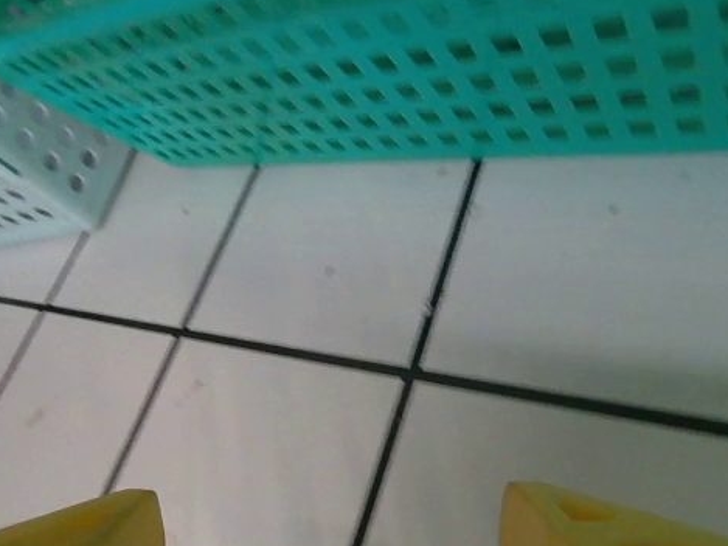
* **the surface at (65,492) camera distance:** 21.4cm
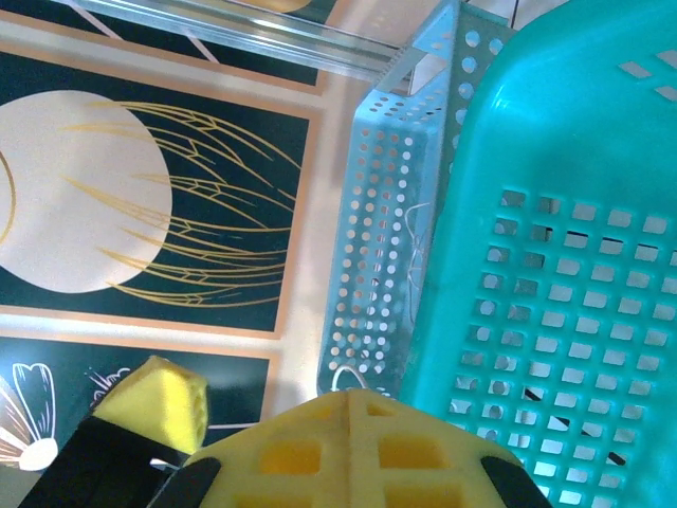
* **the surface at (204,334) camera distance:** 59.6cm
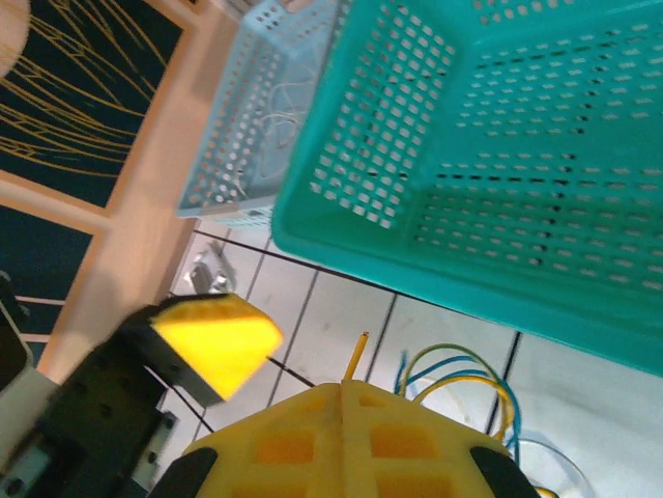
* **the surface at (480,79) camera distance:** 33.3cm
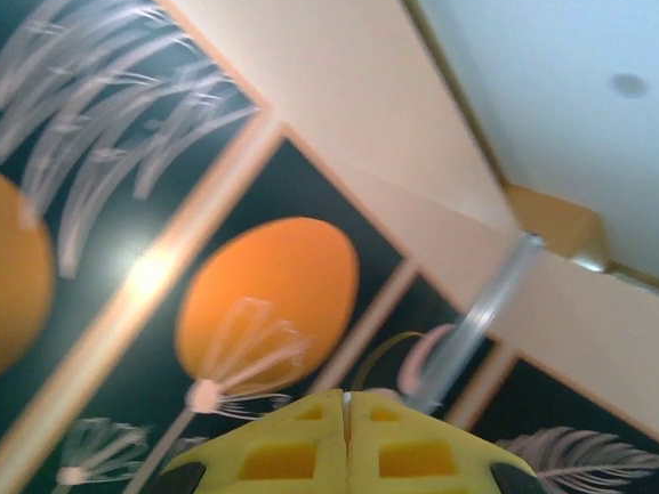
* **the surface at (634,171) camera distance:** 232.5cm
